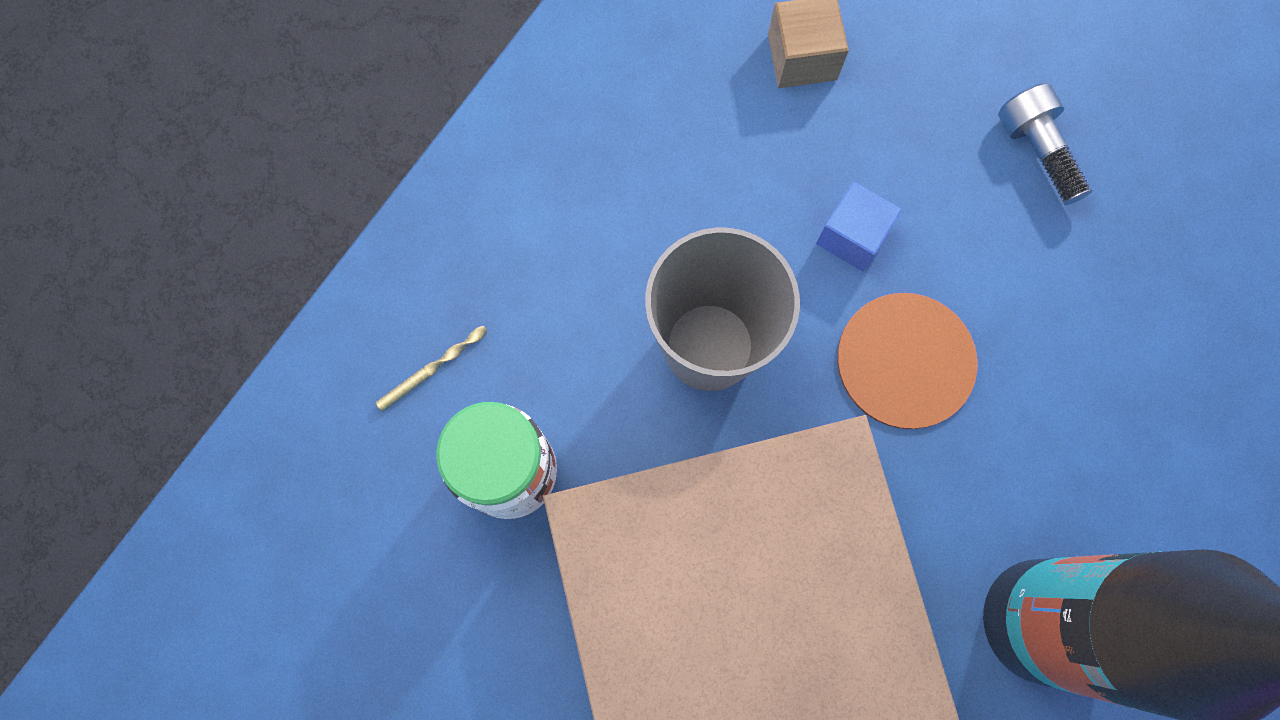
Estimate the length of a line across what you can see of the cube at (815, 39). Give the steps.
Actual size: about 5.1 cm
Endpoints: (770, 46), (845, 36)
Apparent size = sqrt((845 - 770)^2 + (46 - 36)^2) = 76 px
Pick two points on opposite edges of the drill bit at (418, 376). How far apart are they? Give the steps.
Actual size: about 8.6 cm
Endpoints: (377, 407), (485, 328)
Apparent size = sqrt((485 - 377)^2 + (407 - 328)^2) = 134 px
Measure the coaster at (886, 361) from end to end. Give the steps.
Actual size: about 9.1 cm
Endpoints: (837, 361), (976, 361)
Apparent size = 976 - 837 = 139 px
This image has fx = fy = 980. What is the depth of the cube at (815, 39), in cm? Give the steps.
Depth = focal length * actual size / apparent size = 980 * 5.1 / 76 = 65.8 cm
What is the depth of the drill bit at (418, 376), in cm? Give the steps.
Depth = focal length * actual size / apparent size = 980 * 8.6 / 134 = 62.9 cm
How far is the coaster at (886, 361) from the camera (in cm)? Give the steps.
Depth = focal length * actual size / apparent size = 980 * 9.1 / 139 = 64.2 cm
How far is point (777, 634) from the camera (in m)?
0.551
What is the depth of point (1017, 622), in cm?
55.7
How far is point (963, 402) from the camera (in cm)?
64.0
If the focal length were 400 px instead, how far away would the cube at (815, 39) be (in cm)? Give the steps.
Depth = focal length * actual size / apparent size = 400 * 5.1 / 76 = 26.8 cm
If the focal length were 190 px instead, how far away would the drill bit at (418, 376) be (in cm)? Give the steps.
Depth = focal length * actual size / apparent size = 190 * 8.6 / 134 = 12.2 cm
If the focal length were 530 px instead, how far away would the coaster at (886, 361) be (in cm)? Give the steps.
Depth = focal length * actual size / apparent size = 530 * 9.1 / 139 = 34.7 cm
